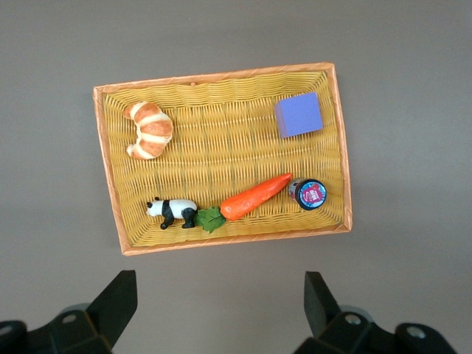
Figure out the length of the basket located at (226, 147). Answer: 0.401 m
